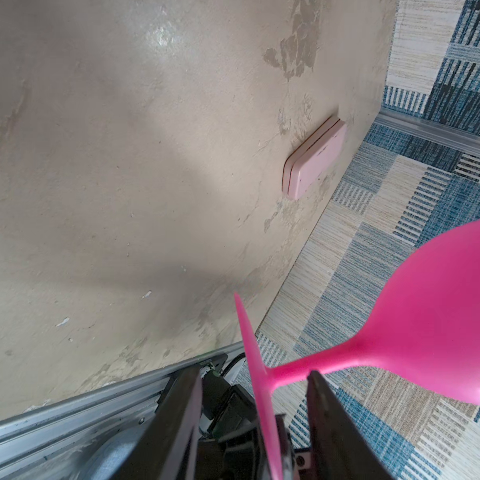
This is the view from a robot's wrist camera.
Counting only the direction the gripper points, the small pink block seen at (317, 154) is ahead of the jaw tips by 14.3 inches.
The sideways correction needed to align the end effector with the small pink block seen at (317, 154) is 3.8 inches right.
